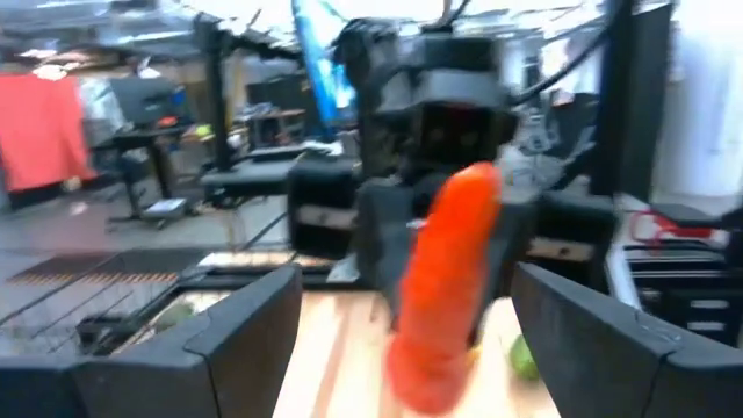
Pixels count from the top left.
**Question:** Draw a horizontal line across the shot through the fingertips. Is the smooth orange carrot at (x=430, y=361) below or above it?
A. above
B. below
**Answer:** B

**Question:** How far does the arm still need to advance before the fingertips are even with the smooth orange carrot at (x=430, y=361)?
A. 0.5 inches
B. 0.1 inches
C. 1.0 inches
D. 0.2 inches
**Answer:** C

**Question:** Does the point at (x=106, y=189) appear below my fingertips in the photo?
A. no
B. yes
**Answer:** A

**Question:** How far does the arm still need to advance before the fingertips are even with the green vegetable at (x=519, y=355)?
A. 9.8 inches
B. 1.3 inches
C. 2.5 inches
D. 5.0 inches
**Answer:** A

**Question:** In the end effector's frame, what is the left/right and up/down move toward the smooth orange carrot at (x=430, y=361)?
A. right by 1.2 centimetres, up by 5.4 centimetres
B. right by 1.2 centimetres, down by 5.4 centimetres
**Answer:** B

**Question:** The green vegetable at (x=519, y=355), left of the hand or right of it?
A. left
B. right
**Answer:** B

